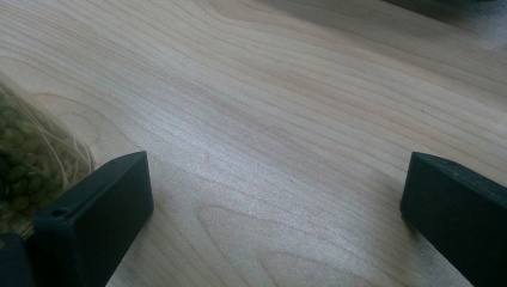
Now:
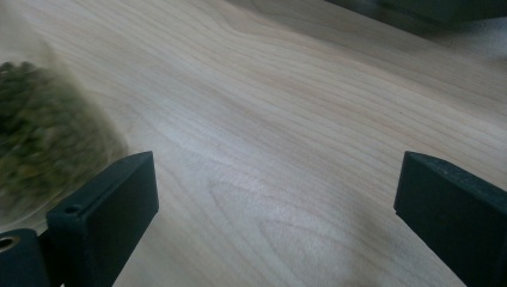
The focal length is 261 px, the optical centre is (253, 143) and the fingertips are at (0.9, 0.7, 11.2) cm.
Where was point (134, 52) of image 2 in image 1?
[102, 44]
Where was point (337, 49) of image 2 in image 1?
[343, 37]
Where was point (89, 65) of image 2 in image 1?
[46, 61]
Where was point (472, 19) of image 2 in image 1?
out of view
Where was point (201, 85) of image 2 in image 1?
[184, 83]
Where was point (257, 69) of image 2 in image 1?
[251, 63]
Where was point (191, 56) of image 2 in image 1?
[172, 48]
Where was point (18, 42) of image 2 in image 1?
out of view
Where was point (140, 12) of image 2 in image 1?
out of view
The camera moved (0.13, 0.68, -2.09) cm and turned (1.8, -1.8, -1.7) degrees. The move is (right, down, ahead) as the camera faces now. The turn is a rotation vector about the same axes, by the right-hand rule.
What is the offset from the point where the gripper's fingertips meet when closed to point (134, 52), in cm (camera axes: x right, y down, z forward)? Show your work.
In image 1: (102, 44)
Lens distortion: small
Without the rotation = (102, 44) rotated by (-1.8, 1.8, 1.7) degrees = (117, 51)
Parallax in x = 117 - 134 = -17 px
Pixels from centre = 117 - 253 = -136 px
Depth = (focal length * move right - pixels from centre * move ahead) / parallax = (261 * 0.13 - (-136) * (-2.09)) / (-17) = (33.93 - 284.24) / (-17) = -250.31 / (-17) = 14.7 cm
Right of the camera = (x - centre x) * depth / focal length = (134 - 253) * 14.7 / 261 = -6.7 cm
Down from the camera = (y - centre y) * depth / focal length = (52 - 143) * 14.7 / 261 = -5.1 cm
From the fingertips = (right, down, depth) - fingertips = (-6.7, -5.1, 14.7) - (0.9, 0.7, 11.2) = (-7.6, -5.8, 3.5) cm
If I closed now, would that point be between the fingertips? no
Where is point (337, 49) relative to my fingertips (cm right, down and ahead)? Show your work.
In image 1: (343, 37)
Lens distortion: small
Without the rotation = (343, 37) rotated by (-1.8, 1.8, 1.7) degrees = (354, 48)
Parallax in x = 354 - 337 = 17 px
Pixels from centre = 354 - 253 = 101 px
Depth = (focal length * move right - pixels from centre * move ahead) / parallax = (261 * 0.13 - 101 * (-2.09)) / 17 = (33.93 - (-211.09)) / 17 = 245.02 / 17 = 14.4 cm
Right of the camera = (x - centre x) * depth / focal length = (337 - 253) * 14.4 / 261 = 4.6 cm
Down from the camera = (y - centre y) * depth / focal length = (49 - 143) * 14.4 / 261 = -5.2 cm
From the fingertips = (right, down, depth) - fingertips = (4.6, -5.2, 14.4) - (0.9, 0.7, 11.2) = (3.7, -5.9, 3.2) cm
If I closed now, would that point be between the fingertips? no
